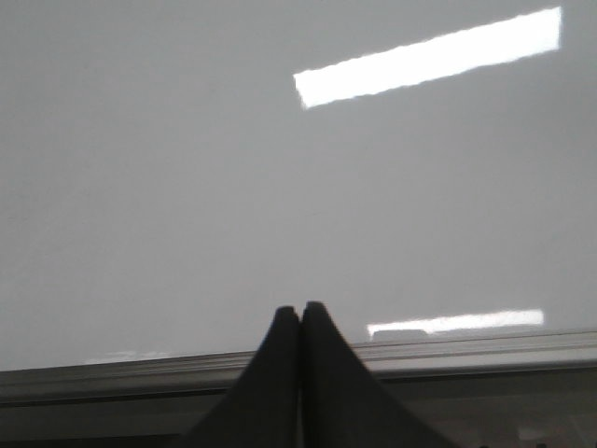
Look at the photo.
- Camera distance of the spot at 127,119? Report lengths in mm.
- 369 millimetres
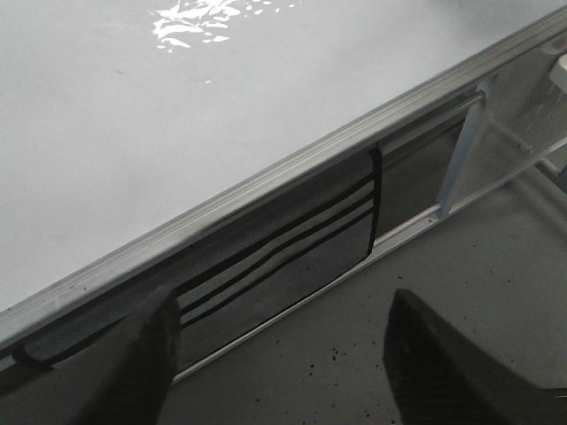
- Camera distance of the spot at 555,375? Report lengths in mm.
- 963 millimetres
